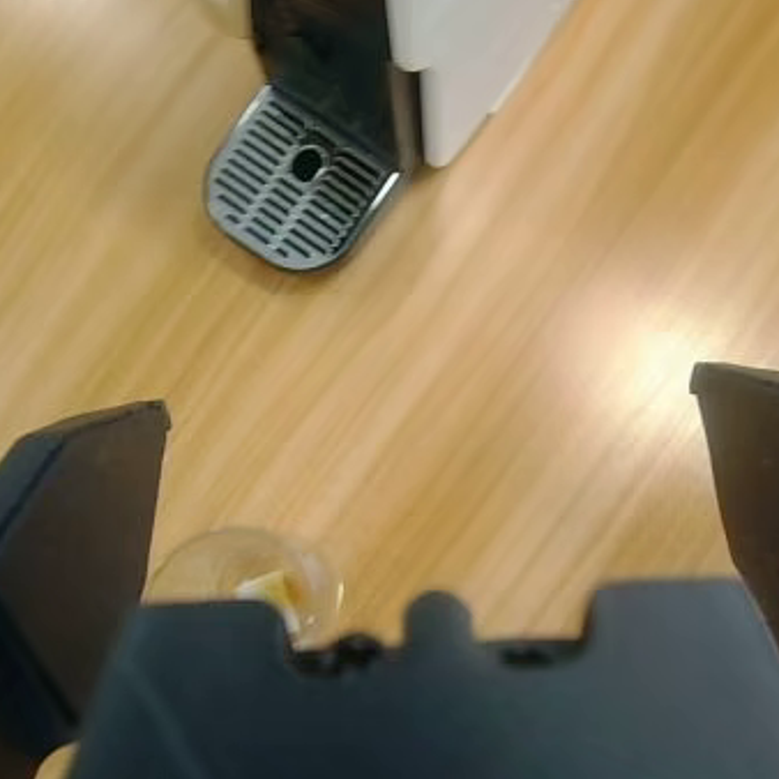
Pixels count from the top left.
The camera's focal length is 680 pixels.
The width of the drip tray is 83 millimeters.
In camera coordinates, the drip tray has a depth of 344 millimeters.
